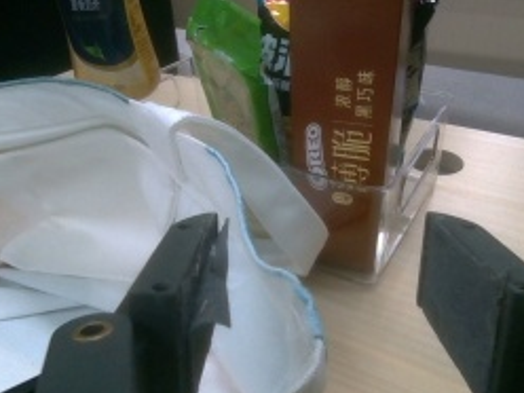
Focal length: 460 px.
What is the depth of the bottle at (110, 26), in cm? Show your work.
Real size ≈ 5.1 cm
Edges: (68, 37), (144, 19)
Size in the image = √((144 - 68)² + (37 - 19)²) = 78 px
Depth = focal length × real size / size in the image = 460 × 5.1 / 78 = 30.1 cm
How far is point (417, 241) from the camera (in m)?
0.336
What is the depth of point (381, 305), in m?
0.286
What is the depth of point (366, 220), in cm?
27.2
